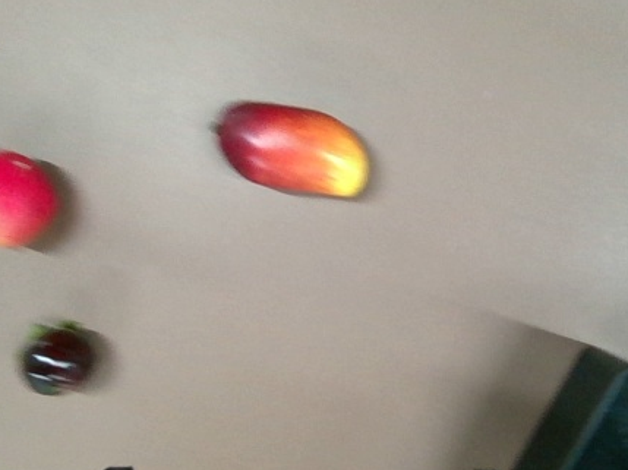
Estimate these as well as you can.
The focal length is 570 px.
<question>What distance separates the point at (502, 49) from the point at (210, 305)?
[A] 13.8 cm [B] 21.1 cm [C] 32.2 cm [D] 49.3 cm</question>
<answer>C</answer>
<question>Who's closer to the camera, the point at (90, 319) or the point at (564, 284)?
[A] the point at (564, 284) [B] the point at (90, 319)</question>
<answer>A</answer>
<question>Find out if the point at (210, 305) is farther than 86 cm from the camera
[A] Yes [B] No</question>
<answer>B</answer>
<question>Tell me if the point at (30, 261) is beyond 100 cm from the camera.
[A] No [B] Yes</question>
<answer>A</answer>
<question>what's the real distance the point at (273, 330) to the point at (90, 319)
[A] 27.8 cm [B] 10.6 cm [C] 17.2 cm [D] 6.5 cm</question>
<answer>C</answer>
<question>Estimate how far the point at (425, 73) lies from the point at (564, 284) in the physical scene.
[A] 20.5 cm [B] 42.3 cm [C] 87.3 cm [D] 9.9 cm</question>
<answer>A</answer>
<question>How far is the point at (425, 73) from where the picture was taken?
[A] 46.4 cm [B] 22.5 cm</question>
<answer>A</answer>
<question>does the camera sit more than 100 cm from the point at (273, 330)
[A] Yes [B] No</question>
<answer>B</answer>
